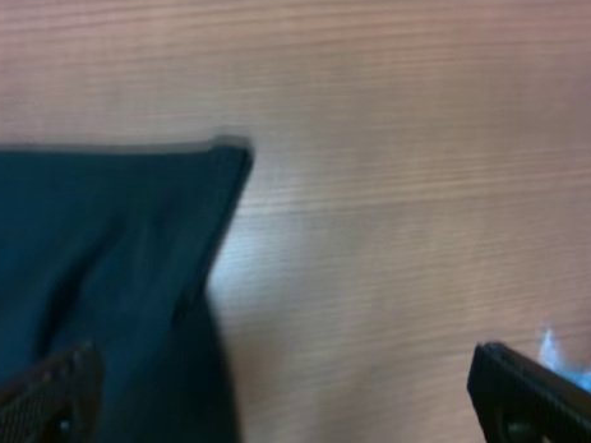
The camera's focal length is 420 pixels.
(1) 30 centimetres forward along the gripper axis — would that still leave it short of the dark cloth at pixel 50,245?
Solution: No
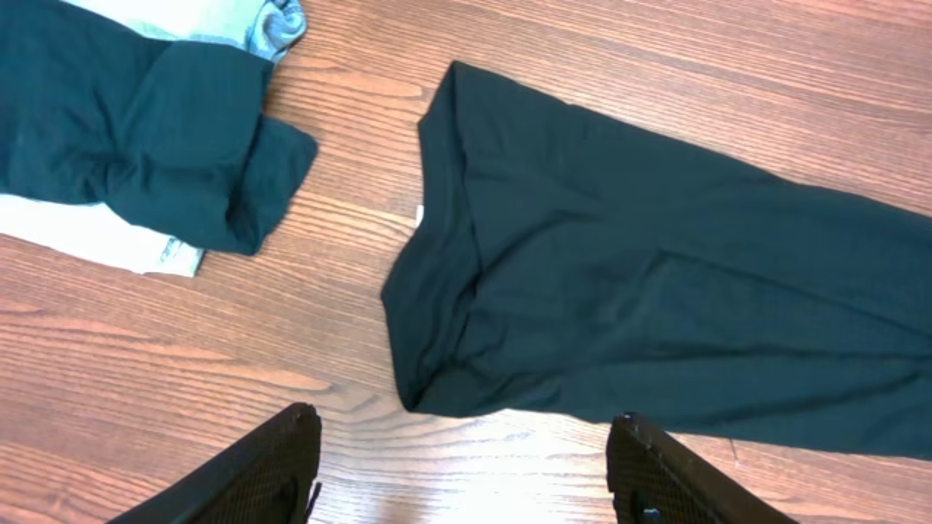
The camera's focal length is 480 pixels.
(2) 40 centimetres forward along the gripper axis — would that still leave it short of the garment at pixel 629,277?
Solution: No
